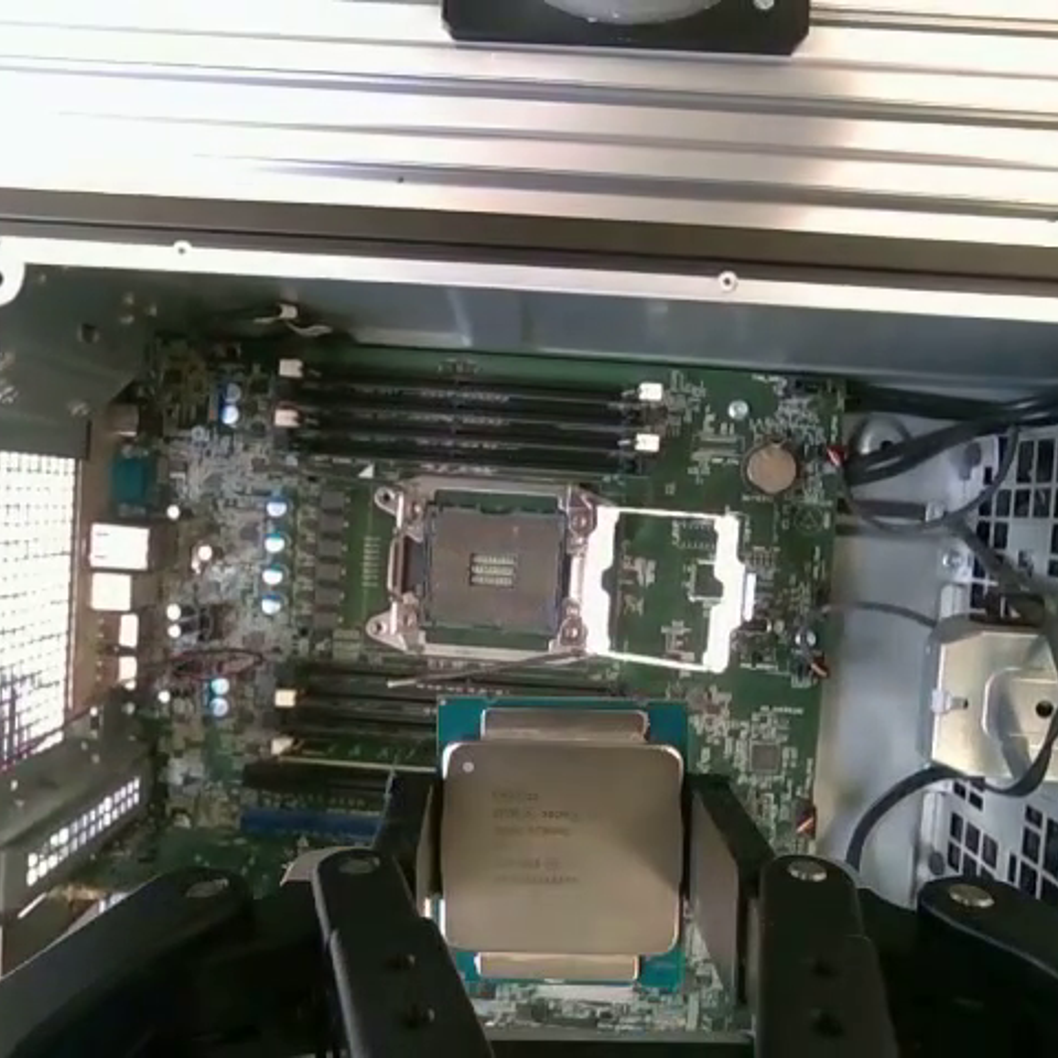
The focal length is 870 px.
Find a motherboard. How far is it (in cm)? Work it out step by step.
Pixel: (415, 530)
Opposite edges: (156, 604), (814, 638)
Apparent size = √((814 − 156)² + (638 − 604)²) = 659 px
Actual size ≈ 28.2 cm
Distance from the camera = focal length × actual size ÷ apparent size = 870 × 28.2 ÷ 659 = 37.2 cm
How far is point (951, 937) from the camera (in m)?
0.103
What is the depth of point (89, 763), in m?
0.341
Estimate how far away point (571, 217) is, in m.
0.219
